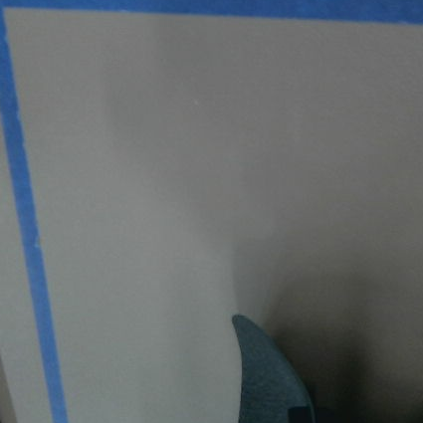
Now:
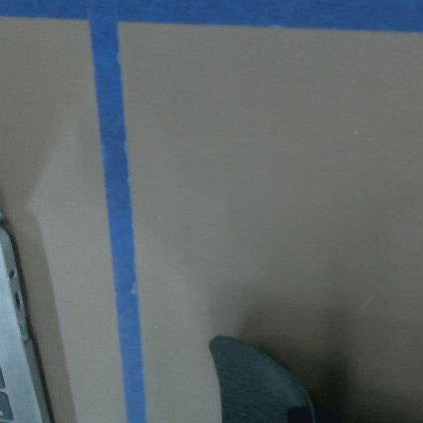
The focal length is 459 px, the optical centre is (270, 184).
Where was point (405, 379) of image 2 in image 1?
[261, 321]
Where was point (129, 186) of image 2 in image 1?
[25, 150]
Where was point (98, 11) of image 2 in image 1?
out of view
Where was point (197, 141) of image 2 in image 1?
[74, 110]
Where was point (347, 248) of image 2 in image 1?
[202, 203]
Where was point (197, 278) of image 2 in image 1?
[86, 231]
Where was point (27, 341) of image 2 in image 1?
out of view
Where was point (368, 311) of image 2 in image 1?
[225, 259]
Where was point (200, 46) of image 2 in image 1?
[68, 28]
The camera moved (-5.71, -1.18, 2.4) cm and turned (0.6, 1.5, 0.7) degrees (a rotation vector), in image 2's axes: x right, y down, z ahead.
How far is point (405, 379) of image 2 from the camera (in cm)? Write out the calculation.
Same point in image 1: (261, 321)
Lens distortion: small
With the camera's turn undone = (261, 321) rotated by (-0.6, -1.5, -0.7) degrees = (251, 327)
Parallax in x = 251 − 405 = -154 px
Pixels from centre = 251 − 270 = -19 px
Depth = (focal length × move right − pixels from centre × move ahead) / parallax = (459 × (-5.71) − (-19) × 2.4) / (-154) = (-2620.89 − (-45.6)) / (-154) = -2575.29 / (-154) = 16.7 cm
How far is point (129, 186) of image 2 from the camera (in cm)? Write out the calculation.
Same point in image 1: (25, 150)
Lens distortion: small
With the camera's turn undone = (25, 150) rotated by (-0.6, -1.5, -0.7) degrees = (9, 157)
Parallax in x = 9 − 129 = -120 px
Pixels from centre = 9 − 270 = -261 px
Depth = (focal length × move right − pixels from centre × move ahead) / parallax = (459 × (-5.71) − (-261) × 2.4) / (-120) = (-2620.89 − (-626.4)) / (-120) = -1994.49 / (-120) = 16.6 cm
